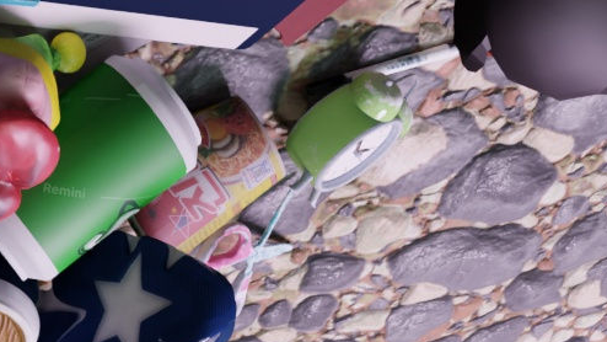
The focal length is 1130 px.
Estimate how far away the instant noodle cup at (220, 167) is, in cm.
78.9
